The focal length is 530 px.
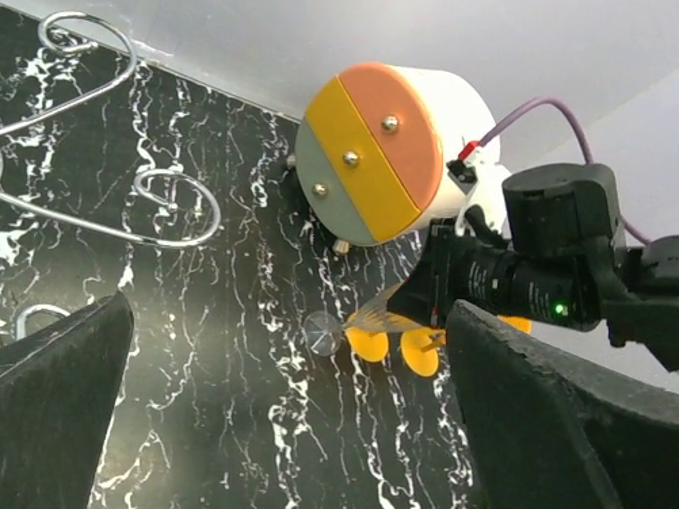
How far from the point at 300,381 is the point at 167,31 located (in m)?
0.530

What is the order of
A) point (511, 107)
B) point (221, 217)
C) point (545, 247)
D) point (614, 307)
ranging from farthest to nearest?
point (511, 107) > point (221, 217) > point (545, 247) > point (614, 307)

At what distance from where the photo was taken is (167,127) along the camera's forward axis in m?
0.719

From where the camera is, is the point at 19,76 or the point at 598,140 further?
the point at 598,140

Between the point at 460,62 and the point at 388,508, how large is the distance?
68.4 cm

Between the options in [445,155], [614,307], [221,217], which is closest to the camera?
[614,307]

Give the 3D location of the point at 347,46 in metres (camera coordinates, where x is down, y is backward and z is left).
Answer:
(-0.326, -0.828, -0.012)

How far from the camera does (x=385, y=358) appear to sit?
2.517ft

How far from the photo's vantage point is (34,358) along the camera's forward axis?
3.65 inches

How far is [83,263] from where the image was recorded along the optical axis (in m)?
0.554

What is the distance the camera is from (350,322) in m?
0.748

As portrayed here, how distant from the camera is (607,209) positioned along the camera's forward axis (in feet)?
1.199

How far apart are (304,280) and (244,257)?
9.4 centimetres

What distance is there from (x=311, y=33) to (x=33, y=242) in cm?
50.3

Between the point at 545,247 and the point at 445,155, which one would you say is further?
the point at 445,155

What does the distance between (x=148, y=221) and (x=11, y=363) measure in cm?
57.0

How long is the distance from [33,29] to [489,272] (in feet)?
2.116

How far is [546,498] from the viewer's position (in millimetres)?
95

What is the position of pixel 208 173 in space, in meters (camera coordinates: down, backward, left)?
(-0.112, -0.724, 0.183)

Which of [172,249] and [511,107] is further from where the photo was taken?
[511,107]

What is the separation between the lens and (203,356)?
593 millimetres

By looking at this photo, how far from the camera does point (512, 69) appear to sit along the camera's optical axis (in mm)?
919

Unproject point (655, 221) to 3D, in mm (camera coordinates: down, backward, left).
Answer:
(-55, -918, -519)
